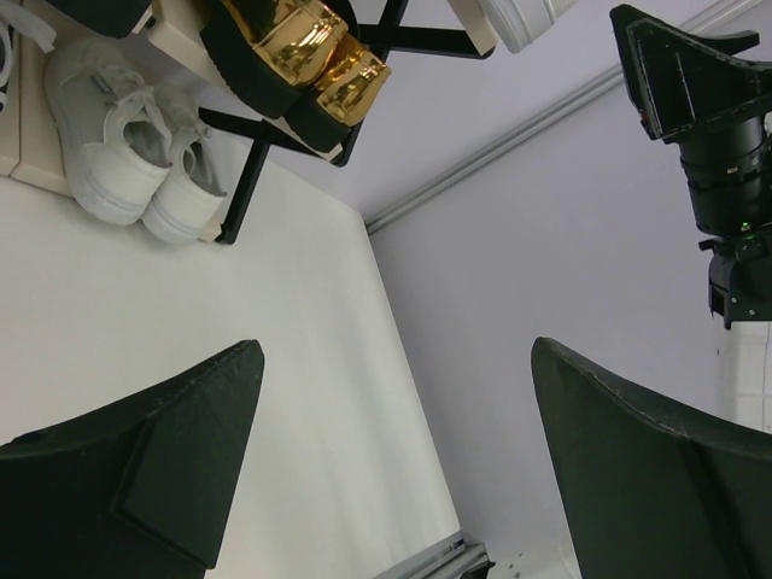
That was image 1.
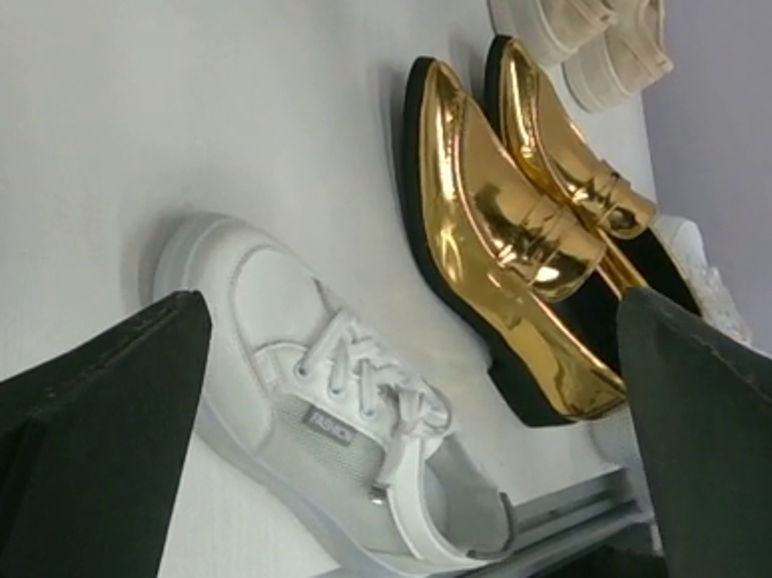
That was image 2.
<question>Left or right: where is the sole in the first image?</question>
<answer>left</answer>
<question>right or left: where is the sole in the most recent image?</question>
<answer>right</answer>
